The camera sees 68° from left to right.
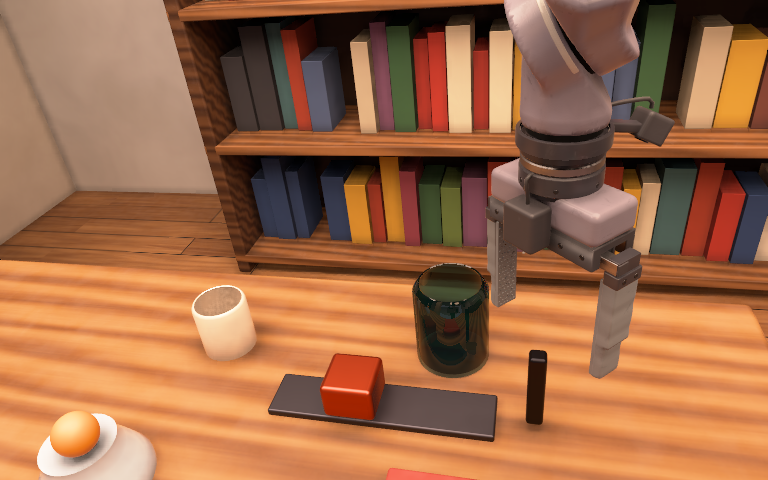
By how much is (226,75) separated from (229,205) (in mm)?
454

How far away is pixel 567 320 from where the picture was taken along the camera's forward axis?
75.5 centimetres

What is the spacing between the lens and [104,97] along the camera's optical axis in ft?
8.862

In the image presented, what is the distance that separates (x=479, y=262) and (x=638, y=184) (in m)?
0.571

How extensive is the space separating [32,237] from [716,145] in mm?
2782

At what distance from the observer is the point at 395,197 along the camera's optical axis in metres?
2.068

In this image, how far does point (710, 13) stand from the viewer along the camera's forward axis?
5.750 ft

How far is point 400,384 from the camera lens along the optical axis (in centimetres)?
68.9

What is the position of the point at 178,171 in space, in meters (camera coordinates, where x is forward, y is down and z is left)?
(2.841, -0.339, 1.017)

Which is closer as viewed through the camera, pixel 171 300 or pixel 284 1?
pixel 171 300

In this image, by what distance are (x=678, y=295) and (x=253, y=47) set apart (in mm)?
1616

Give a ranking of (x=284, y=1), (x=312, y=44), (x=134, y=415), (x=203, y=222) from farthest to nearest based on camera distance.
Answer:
1. (x=203, y=222)
2. (x=312, y=44)
3. (x=284, y=1)
4. (x=134, y=415)

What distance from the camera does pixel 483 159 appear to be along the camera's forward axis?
6.750ft

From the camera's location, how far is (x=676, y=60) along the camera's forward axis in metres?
1.845

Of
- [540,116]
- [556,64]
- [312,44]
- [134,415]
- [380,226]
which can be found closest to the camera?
[556,64]

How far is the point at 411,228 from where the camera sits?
2094 mm

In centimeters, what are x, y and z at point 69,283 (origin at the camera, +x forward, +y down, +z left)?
(94.5, 7.2, 51.8)

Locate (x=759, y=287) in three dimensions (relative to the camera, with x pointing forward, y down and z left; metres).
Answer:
(1.790, 0.148, -1.172)

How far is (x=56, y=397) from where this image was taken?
72.6 centimetres

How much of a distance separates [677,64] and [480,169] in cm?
70.5

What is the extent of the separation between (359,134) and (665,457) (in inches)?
59.36

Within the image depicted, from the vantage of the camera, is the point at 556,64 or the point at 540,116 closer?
the point at 556,64

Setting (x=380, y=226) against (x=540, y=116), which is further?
(x=380, y=226)
